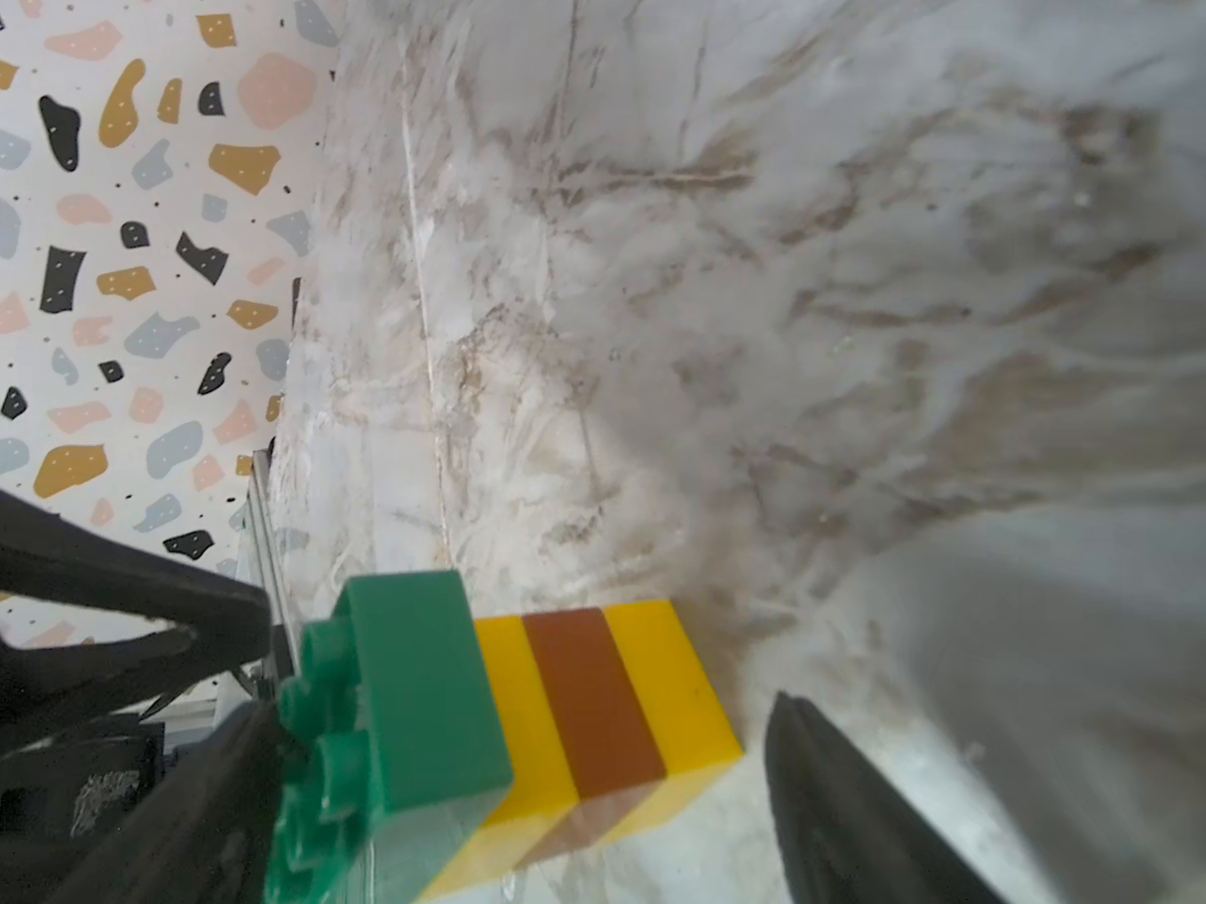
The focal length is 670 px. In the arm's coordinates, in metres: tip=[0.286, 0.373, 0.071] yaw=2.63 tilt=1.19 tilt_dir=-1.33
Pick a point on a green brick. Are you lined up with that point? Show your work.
Green brick: pixel (424, 690)
Going straight down, the gripper lands at: (531, 734)
Offset right in the picture: about -0.007 m
Offset up in the picture: about 0.005 m
Picture right, in the arm's axes = (cos(yaw), sin(yaw)) = (cos(2.63), sin(2.63)) = (-0.872, 0.490)
Picture up, in the arm's axes = (-sin(yaw), cos(yaw)) = (-0.490, -0.872)
Move = offset right * picture right + offset up * picture up = -0.007 * (-0.872, 0.490) + 0.005 * (-0.490, -0.872) = (0.004, -0.008) m
New position = tip + move = (0.286, 0.373) + (0.004, -0.008) = (0.290, 0.365) m
Distance to move = sqrt(0.004^2 + (-0.008)^2) = 0.009 m
Lined up (within 0.02 m)? 0.009 < 0.02, so yes
